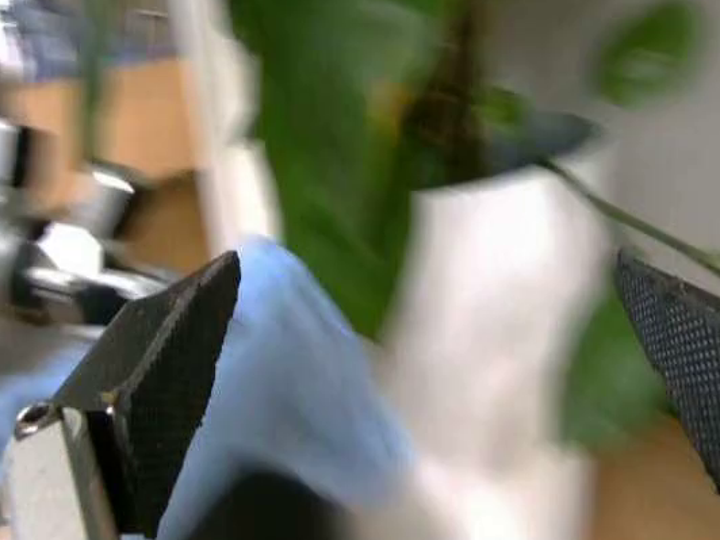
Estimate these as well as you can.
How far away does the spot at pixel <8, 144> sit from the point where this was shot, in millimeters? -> 372 millimeters
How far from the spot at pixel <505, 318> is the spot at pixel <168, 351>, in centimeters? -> 37.3 centimeters
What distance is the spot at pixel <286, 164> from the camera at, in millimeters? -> 339 millimeters
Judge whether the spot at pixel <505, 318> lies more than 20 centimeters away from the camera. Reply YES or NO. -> YES
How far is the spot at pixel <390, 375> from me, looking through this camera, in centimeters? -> 45.3 centimeters
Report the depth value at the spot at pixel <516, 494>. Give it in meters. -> 0.486 meters
